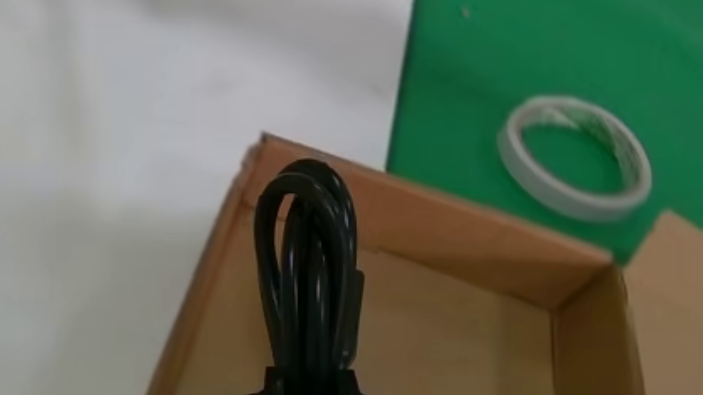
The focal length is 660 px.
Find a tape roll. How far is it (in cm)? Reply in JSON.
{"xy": [567, 111], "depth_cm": 43.9}
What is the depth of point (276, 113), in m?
0.398
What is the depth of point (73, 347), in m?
0.284
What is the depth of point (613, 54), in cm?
50.7
